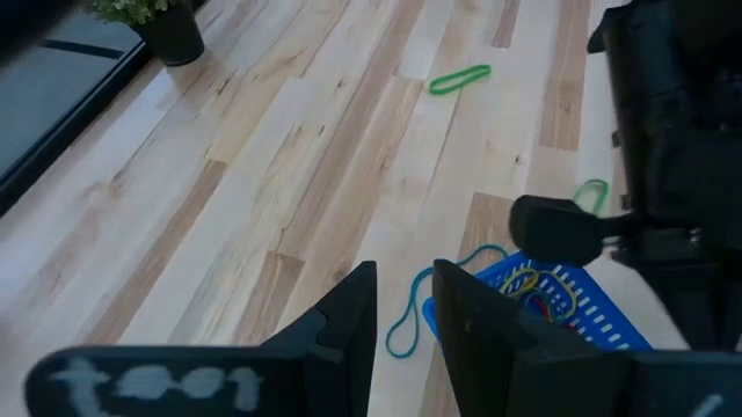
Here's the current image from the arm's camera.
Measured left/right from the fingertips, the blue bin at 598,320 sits 14.3 cm to the right.
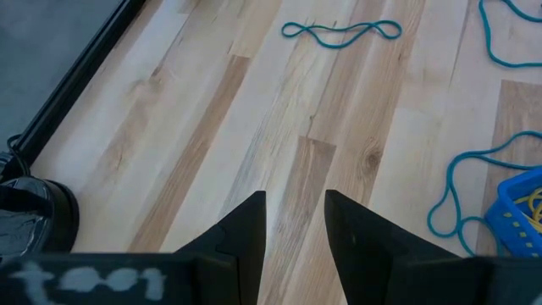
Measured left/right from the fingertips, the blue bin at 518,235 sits 15.8 cm to the right.
